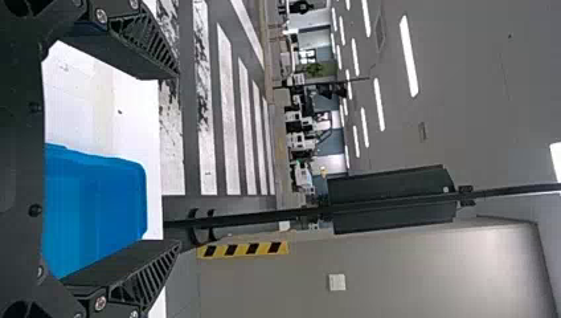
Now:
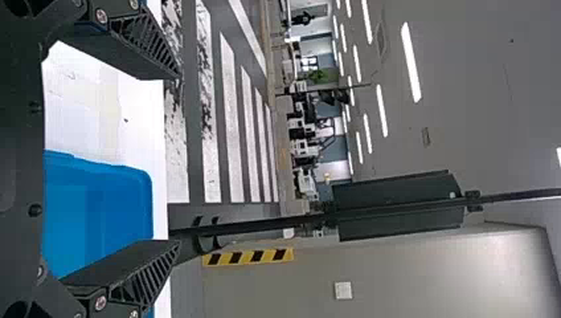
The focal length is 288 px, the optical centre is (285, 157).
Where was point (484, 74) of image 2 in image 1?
[481, 70]
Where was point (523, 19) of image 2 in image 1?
[521, 14]
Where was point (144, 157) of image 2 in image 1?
[138, 148]
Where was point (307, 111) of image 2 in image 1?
[305, 105]
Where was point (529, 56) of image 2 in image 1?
[526, 52]
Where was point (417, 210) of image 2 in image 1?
[411, 204]
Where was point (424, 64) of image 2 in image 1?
[421, 58]
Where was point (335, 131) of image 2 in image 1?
[332, 125]
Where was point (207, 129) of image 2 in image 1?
[203, 121]
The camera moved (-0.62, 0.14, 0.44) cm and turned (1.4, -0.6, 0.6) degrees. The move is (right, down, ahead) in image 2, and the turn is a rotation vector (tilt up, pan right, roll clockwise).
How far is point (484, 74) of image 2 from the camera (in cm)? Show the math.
In image 1: (481, 70)
Lens distortion: small
Without the rotation = (481, 70) rotated by (-1.4, 0.6, -0.6) degrees = (483, 75)
Disparity in x = 483 − 484 = -1 px, too small to triangulate
Depth ≈ 264.9 cm
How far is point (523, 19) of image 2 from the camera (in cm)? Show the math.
In image 1: (521, 14)
Lens distortion: small
Without the rotation = (521, 14) rotated by (-1.4, 0.6, -0.6) degrees = (522, 19)
Disparity in x = 522 − 523 = -1 px, too small to triangulate
Depth ≈ 211.7 cm
